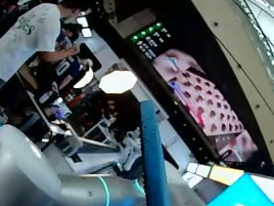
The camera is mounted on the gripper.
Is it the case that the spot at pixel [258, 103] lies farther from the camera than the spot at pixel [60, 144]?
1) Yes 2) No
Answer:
1
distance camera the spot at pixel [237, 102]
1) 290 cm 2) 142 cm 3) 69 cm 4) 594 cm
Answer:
4
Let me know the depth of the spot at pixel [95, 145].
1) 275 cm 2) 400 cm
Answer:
2
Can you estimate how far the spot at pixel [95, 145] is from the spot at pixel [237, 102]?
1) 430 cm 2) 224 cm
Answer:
1
